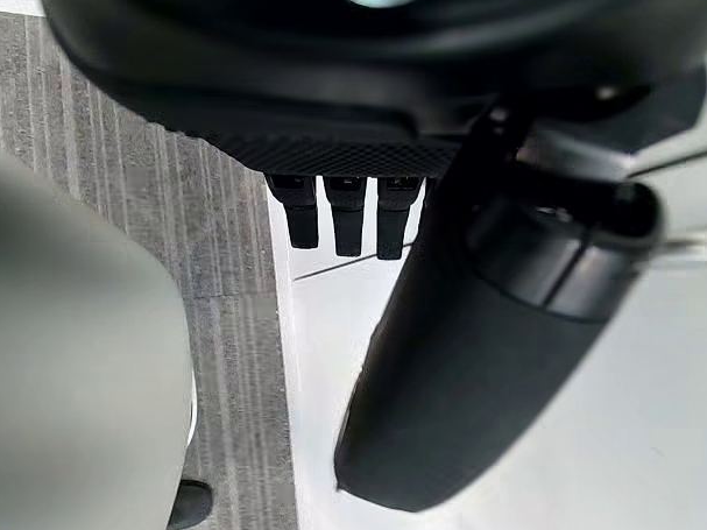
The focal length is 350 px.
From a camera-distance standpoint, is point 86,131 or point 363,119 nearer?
point 363,119

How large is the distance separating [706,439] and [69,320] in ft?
0.653

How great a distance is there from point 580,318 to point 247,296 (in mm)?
625

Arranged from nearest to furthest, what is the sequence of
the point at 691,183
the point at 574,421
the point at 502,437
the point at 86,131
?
the point at 502,437 → the point at 691,183 → the point at 574,421 → the point at 86,131

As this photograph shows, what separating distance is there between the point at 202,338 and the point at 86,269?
1.657ft

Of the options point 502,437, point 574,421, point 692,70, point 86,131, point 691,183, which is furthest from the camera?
point 86,131

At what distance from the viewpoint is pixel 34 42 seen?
54.0cm

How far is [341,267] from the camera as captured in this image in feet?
1.217

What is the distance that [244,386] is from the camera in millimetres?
612

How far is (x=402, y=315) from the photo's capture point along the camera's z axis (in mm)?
61

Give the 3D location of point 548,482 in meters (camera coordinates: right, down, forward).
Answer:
(0.096, 0.107, 0.164)

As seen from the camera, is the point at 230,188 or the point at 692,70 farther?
the point at 230,188

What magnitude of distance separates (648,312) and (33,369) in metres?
0.182

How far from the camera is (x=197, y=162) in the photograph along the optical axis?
622mm

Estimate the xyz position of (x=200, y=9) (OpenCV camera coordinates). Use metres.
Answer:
(-0.017, -0.029, 0.041)

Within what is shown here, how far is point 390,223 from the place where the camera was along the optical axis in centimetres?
13.6

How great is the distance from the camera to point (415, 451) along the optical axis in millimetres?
70

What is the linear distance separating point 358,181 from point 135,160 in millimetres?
602

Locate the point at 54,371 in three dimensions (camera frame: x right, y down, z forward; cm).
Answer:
(-5.9, 2.1, 7.0)

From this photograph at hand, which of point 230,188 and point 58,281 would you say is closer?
point 58,281

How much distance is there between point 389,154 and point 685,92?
46 mm

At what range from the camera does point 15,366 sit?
6.5 cm

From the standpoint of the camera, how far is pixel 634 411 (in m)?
0.132
